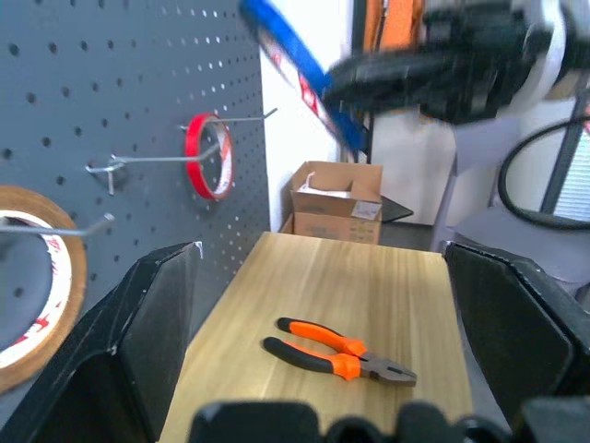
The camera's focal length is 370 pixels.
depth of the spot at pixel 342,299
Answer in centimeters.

46.7 centimeters

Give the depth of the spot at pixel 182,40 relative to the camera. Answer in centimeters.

33.0 centimeters

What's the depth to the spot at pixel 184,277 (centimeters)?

9.0 centimeters

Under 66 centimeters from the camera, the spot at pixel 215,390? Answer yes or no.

yes

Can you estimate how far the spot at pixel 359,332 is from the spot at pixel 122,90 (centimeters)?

33.4 centimeters

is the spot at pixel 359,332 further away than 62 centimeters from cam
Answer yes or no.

no

